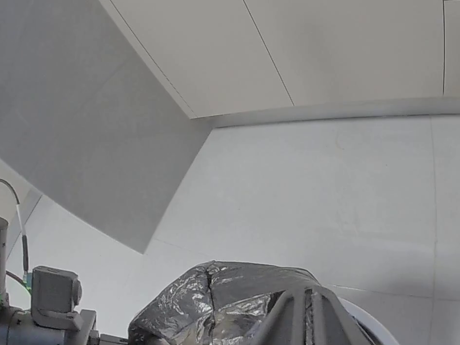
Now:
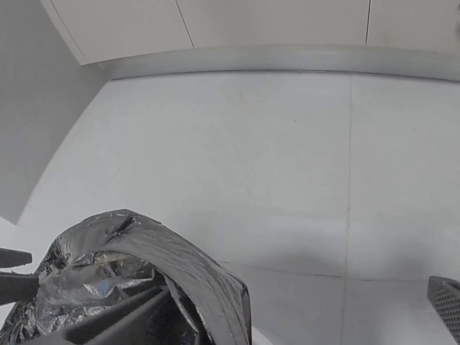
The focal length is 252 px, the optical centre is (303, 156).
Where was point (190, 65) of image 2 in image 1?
[287, 115]
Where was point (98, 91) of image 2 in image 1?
[205, 138]
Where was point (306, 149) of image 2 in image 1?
[397, 190]
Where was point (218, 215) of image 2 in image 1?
[329, 248]
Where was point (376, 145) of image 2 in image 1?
[457, 184]
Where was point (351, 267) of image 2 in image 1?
[438, 289]
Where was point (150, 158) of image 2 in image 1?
[265, 200]
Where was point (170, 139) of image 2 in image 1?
[281, 184]
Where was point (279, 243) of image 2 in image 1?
[380, 270]
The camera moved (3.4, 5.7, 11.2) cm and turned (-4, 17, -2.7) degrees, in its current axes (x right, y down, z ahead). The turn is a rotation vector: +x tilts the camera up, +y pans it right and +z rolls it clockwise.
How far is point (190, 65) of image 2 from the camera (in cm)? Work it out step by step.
Same point in image 1: (287, 115)
Lens distortion: too large to triangulate
Depth: about 63.7 cm
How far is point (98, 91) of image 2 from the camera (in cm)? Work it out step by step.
Same point in image 1: (205, 138)
Lens distortion: too large to triangulate
Depth: about 66.0 cm
